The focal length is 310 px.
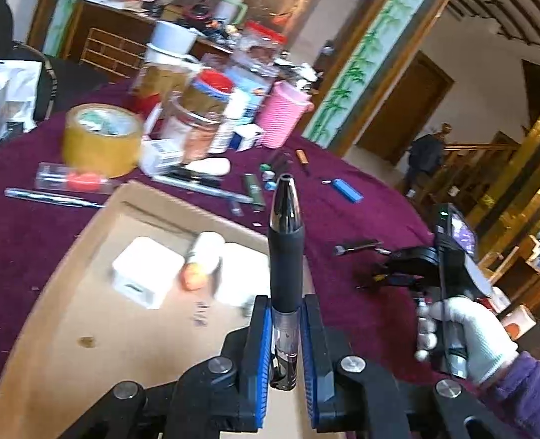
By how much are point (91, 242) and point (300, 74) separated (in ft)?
1.744

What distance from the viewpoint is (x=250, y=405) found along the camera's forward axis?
6.7 centimetres

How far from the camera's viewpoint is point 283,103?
0.613 metres

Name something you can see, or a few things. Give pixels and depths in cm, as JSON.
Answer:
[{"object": "brown tape roll", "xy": [102, 141], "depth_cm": 30.9}, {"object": "black pen", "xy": [286, 256], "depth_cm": 9.7}, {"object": "cardboard box", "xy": [52, 337], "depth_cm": 16.6}]

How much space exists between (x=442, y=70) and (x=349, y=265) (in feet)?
17.290

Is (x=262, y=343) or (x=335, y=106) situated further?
(x=335, y=106)

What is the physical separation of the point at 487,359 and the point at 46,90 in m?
1.379

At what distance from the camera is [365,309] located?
38.7cm

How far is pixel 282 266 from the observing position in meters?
0.099

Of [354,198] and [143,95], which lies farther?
[354,198]

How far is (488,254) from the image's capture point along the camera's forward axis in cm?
193.7

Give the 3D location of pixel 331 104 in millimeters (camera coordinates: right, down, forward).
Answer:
(316, -602, 1513)

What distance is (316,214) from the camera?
0.539 metres

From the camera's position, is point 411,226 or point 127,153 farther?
point 411,226

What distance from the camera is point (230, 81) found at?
16.02 inches

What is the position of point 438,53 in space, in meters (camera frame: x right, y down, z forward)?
(2.723, -2.752, 3.995)

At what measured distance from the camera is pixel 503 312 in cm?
89.7

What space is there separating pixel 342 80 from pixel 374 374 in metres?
1.596
